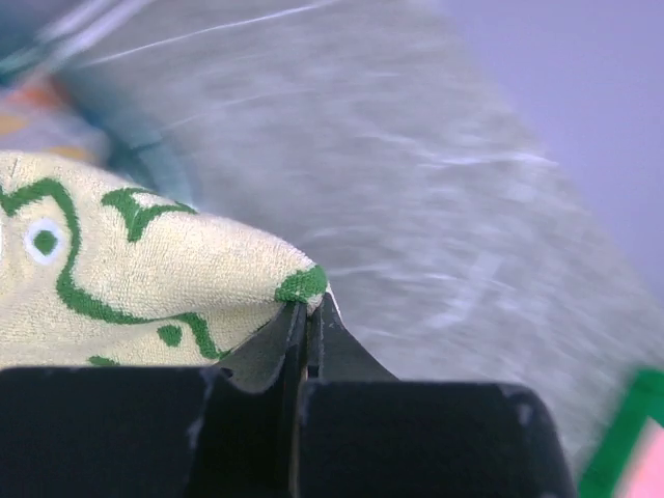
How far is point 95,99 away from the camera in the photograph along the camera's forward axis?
1.126 ft

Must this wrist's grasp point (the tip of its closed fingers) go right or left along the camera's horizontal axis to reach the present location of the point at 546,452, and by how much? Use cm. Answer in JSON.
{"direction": "right", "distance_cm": 2.2}

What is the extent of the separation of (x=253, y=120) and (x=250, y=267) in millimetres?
305

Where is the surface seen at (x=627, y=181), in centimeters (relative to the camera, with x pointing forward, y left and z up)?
(51.0, -37.7, 9.0)

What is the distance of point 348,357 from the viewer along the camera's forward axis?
0.086 m

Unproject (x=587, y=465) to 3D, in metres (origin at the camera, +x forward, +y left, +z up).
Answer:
(0.559, -0.358, -0.298)

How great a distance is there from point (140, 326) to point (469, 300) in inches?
16.35

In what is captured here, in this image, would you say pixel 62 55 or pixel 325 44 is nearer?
pixel 62 55

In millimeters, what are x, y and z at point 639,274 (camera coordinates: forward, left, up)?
(610, -470, -35)

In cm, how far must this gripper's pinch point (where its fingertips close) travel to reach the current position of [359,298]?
30.0

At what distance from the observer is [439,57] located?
0.491 metres

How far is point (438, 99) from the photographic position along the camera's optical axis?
0.488 meters

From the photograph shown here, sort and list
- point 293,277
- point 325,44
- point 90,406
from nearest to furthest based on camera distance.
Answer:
point 90,406 → point 293,277 → point 325,44

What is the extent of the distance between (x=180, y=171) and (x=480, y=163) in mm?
356

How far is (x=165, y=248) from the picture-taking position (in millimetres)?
154

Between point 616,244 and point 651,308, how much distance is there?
0.123 metres

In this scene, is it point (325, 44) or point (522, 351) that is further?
point (522, 351)

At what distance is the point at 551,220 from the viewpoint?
54.8 centimetres

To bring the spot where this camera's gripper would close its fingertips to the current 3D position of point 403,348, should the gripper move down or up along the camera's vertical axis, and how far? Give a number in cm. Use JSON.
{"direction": "down", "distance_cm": 9.2}

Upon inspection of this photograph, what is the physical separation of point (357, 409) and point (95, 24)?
447 mm

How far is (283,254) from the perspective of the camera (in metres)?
0.142

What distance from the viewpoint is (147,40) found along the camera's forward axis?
0.375 metres

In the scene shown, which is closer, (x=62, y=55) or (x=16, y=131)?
(x=16, y=131)

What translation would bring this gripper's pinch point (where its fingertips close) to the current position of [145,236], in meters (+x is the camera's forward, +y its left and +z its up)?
(0.009, 0.066, 0.024)

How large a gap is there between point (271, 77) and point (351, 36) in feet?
0.356

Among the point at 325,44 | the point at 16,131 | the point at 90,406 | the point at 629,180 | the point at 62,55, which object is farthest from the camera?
the point at 629,180

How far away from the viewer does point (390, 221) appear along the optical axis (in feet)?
1.510
